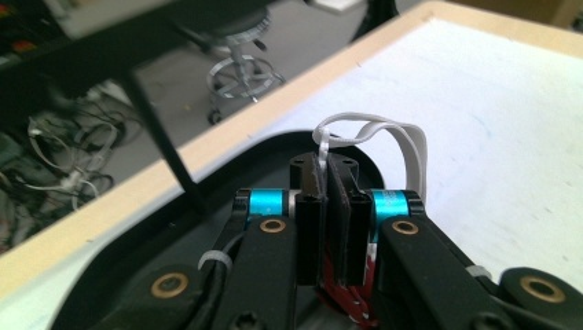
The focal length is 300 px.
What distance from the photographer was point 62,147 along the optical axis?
1378mm

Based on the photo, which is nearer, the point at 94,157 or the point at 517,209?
the point at 517,209

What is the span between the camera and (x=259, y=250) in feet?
0.198

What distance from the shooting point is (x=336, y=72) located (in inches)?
18.14

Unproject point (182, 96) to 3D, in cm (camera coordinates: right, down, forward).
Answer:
(-58.8, -36.6, 159.8)

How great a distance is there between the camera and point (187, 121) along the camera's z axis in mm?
1460

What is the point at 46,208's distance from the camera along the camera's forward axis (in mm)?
1175

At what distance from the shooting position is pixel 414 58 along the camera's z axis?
1.426 ft

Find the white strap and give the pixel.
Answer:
[406, 146]

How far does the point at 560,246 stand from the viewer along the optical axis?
24.2cm

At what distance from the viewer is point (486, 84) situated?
380 mm

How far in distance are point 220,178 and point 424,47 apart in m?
0.365

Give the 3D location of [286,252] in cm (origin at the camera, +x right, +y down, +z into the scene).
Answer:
(-0.1, 1.8, 6.0)

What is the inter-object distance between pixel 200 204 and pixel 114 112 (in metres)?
1.566

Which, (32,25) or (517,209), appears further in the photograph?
(32,25)

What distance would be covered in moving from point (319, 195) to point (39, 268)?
1.129 ft

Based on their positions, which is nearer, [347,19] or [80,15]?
[80,15]

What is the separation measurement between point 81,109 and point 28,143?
0.512 meters
